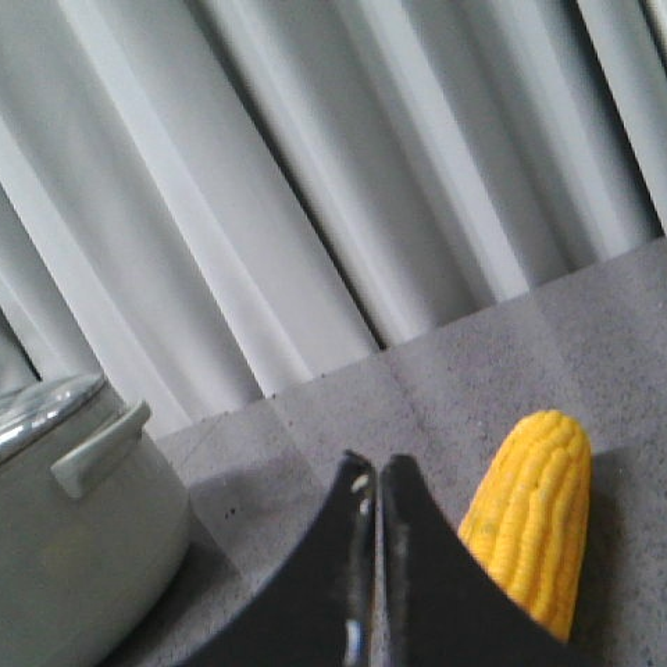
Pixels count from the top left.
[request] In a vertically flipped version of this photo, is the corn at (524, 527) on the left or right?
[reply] Right
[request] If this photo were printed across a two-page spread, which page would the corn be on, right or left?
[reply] Right
